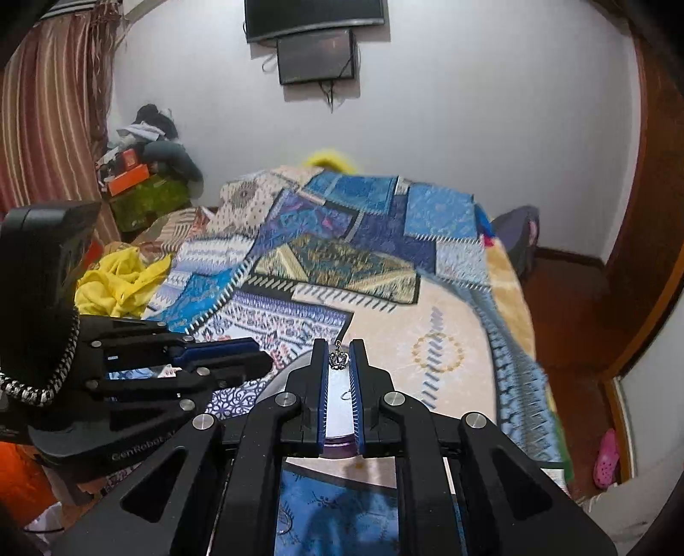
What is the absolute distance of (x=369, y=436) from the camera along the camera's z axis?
68mm

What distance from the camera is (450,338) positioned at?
0.854ft

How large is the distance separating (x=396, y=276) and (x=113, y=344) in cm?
33.6

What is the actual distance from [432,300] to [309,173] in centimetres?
63.4

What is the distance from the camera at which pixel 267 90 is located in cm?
114.8

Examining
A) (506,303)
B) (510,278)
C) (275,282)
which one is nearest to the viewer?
(275,282)

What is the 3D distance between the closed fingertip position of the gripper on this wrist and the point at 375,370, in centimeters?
3.5

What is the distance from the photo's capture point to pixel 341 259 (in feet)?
1.277

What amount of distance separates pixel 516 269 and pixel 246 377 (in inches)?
54.97

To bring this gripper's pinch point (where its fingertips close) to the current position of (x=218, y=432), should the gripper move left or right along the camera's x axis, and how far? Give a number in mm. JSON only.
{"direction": "left", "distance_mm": 35}

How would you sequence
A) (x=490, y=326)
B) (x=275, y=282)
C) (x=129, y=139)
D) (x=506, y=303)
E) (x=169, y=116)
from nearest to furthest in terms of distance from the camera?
(x=490, y=326)
(x=275, y=282)
(x=506, y=303)
(x=129, y=139)
(x=169, y=116)

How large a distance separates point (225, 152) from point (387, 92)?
40.93 inches

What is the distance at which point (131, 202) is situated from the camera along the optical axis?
4.035 feet

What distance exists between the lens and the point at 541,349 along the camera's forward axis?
890 millimetres

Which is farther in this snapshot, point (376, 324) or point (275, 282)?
point (275, 282)

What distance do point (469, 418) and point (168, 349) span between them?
15.9cm

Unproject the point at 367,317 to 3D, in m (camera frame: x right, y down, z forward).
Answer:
(0.041, 0.041, 0.313)

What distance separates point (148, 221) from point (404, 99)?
144.7 centimetres

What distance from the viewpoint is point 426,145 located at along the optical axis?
118.4 centimetres

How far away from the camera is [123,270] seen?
56.6 cm

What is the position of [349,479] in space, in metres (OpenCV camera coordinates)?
(0.012, 0.144, 0.154)

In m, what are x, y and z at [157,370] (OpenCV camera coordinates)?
(-0.194, 0.097, 0.236)

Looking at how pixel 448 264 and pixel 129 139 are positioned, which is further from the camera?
pixel 129 139

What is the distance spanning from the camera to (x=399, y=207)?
69.3 cm

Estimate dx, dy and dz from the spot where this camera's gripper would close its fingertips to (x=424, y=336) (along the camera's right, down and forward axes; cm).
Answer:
(9.7, 2.1, 13.8)

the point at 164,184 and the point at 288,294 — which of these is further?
the point at 164,184

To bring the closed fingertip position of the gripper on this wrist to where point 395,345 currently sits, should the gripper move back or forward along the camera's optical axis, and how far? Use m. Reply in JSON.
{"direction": "forward", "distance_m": 0.137}
